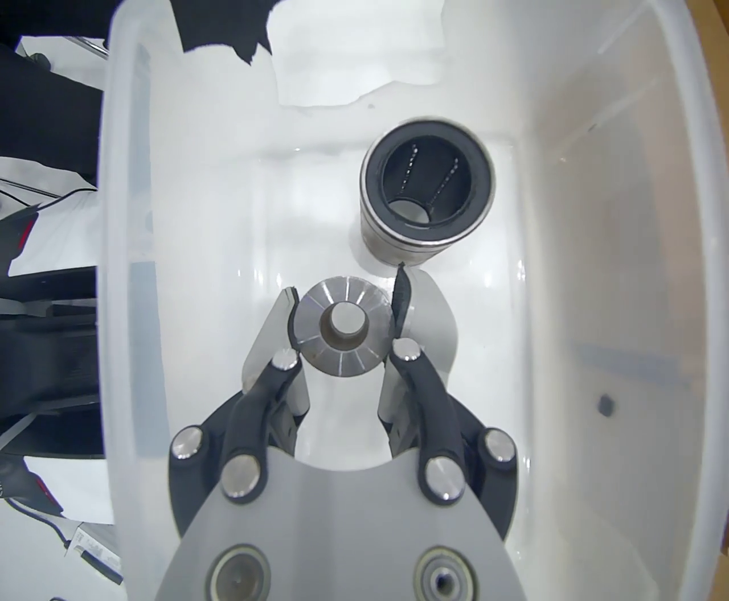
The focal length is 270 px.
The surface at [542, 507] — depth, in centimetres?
The surface at [542, 507] sits about 15.2 centimetres away.
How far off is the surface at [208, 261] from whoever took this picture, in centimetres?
The camera is 16.8 centimetres from the surface at [208, 261].
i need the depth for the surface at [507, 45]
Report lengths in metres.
It's 0.105 metres away.
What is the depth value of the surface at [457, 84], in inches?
That's 5.0 inches.
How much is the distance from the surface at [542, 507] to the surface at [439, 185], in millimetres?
Best guess: 199 millimetres.
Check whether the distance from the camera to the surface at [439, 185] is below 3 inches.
No.
